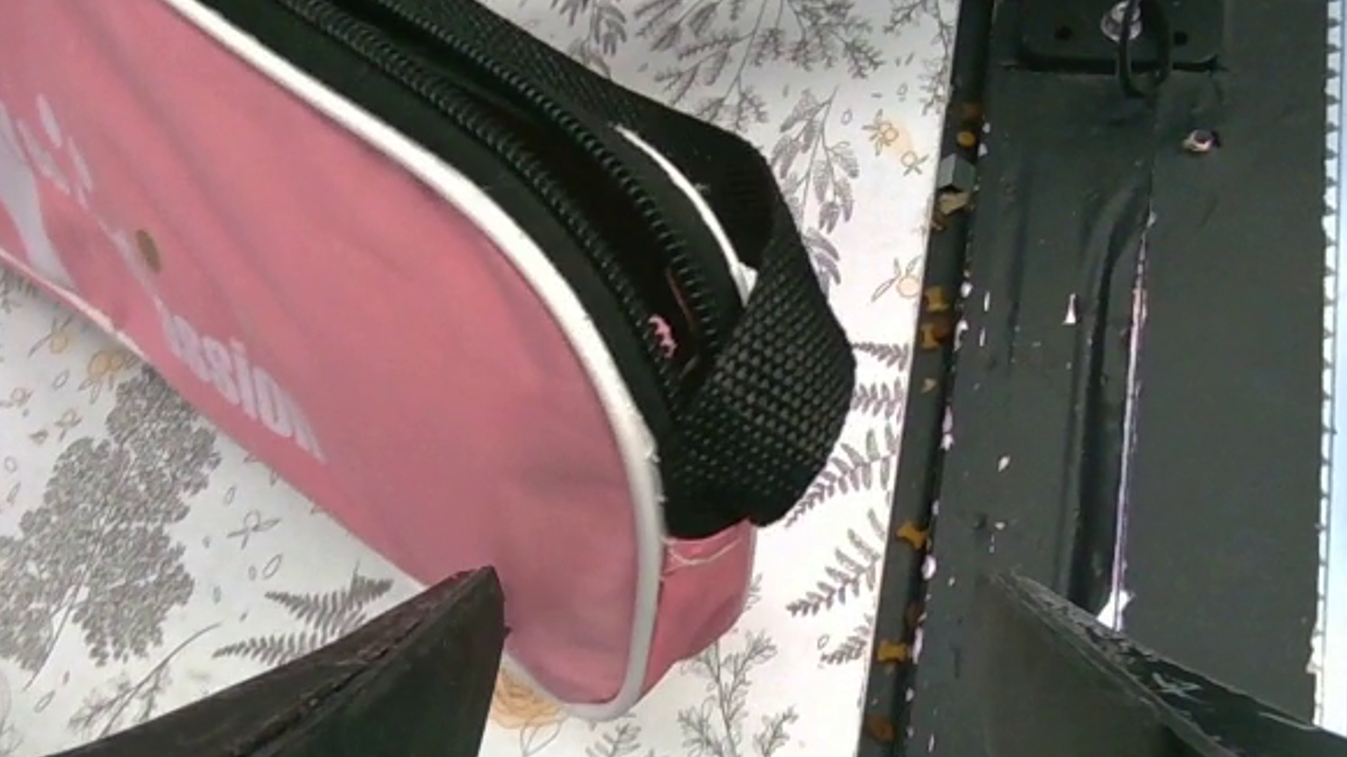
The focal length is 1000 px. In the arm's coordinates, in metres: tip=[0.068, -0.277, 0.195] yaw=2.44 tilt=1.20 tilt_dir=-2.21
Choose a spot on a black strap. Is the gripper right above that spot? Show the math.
Black strap: at (755, 428)
Going straight down, the gripper lands at: (825, 711)
Gap right in the picture ≈ 0.007 m, after correcting for the viewing angle (in raw pixels, the point is left of the landing spot)
Gap up in the picture ≈ 0.019 m
Picture right, in the arm's axes = (cos(yaw), sin(yaw)) = (cos(2.44), sin(2.44)) = (-0.764, 0.645)
Picture up, in the arm's axes = (-sin(yaw), cos(yaw)) = (-0.645, -0.764)
Move = gap right × picture right + gap up × picture up = 0.007 × (-0.764, 0.645) + 0.019 × (-0.645, -0.764) = (-0.018, -0.010) m
New position = tip + move = (0.068, -0.277) + (-0.018, -0.010) = (0.050, -0.287) m
Distance to move = √((-0.018)² + (-0.010)²) = 0.021 m
Lined up (within 0.02 m)? 0.021 ≥ 0.02, so no
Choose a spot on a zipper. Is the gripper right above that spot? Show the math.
Zipper: at (460, 80)
Going straight down, the gripper lands at: (825, 711)
Gap right in the picture ≈ -0.035 m
Gap up in the picture ≈ 0.070 m
Picture right, in the arm's axes = (cos(yaw), sin(yaw)) = (cos(2.44), sin(2.44)) = (-0.764, 0.645)
Picture up, in the arm's axes = (-sin(yaw), cos(yaw)) = (-0.645, -0.764)
Move = gap right × picture right + gap up × picture up = -0.035 × (-0.764, 0.645) + 0.070 × (-0.645, -0.764) = (-0.018, -0.076) m
New position = tip + move = (0.068, -0.277) + (-0.018, -0.076) = (0.050, -0.353) m
Distance to move = √((-0.018)² + (-0.076)²) = 0.078 m
Lined up (within 0.02 m)? 0.078 ≥ 0.02, so no
